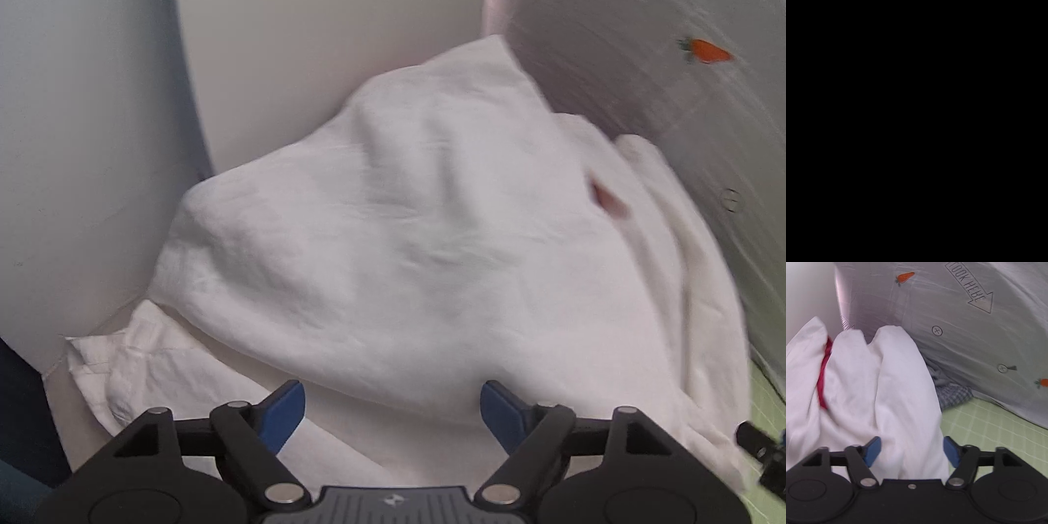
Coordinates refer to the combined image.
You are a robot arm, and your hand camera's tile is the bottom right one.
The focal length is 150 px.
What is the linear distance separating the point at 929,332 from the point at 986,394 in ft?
0.746

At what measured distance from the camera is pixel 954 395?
360 millimetres

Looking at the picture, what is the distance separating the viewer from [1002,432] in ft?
1.017

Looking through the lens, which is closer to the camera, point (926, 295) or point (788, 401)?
point (788, 401)

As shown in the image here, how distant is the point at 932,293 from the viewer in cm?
30.0

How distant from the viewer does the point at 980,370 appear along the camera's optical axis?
14.22 inches

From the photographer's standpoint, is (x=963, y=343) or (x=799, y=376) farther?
(x=963, y=343)

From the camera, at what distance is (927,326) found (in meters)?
0.365

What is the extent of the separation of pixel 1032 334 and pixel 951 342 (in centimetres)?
20.2

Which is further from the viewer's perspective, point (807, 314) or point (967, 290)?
point (807, 314)

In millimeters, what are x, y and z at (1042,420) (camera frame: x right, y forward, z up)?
(369, 327, -70)

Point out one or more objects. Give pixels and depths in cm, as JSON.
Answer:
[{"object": "green gridded mat", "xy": [1000, 435], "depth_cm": 30.5}, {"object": "blue checked cloth", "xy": [952, 393], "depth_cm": 36.8}]

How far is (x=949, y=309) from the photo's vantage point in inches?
11.96

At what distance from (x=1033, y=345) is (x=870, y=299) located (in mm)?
472

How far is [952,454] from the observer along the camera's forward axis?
3.93 inches

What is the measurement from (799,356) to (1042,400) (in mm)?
629

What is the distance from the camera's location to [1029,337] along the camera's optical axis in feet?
0.798

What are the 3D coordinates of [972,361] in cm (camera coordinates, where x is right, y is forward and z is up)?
(13.8, 35.8, 8.2)
